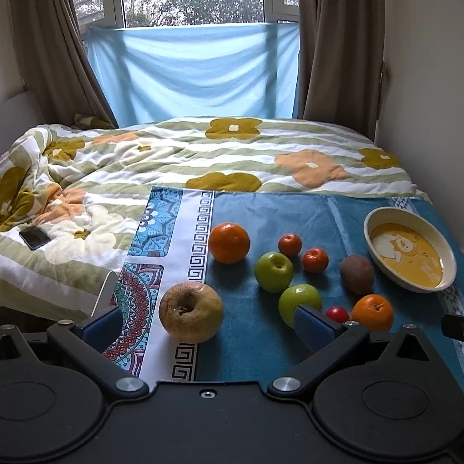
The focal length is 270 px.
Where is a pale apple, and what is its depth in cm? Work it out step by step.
Location: (273, 270)
Edge pixels: (260, 286), (288, 258)
Apparent size = √((288 - 260)² + (286 - 258)²) = 40 px
Real size ≈ 5.2 cm
Depth = focal length · real size / apparent size = 270 · 5.2 / 40 = 35.1 cm
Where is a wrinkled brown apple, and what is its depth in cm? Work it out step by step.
Location: (190, 308)
Edge pixels: (159, 312), (223, 312)
Apparent size = 223 - 159 = 64 px
Real size ≈ 7.2 cm
Depth = focal length · real size / apparent size = 270 · 7.2 / 64 = 30.4 cm
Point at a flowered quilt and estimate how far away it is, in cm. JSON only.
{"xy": [82, 186], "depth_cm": 97.9}
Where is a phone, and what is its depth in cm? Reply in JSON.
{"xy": [33, 236], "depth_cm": 77.0}
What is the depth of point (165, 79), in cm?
142.5
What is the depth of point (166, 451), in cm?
4.1
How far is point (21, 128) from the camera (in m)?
1.149
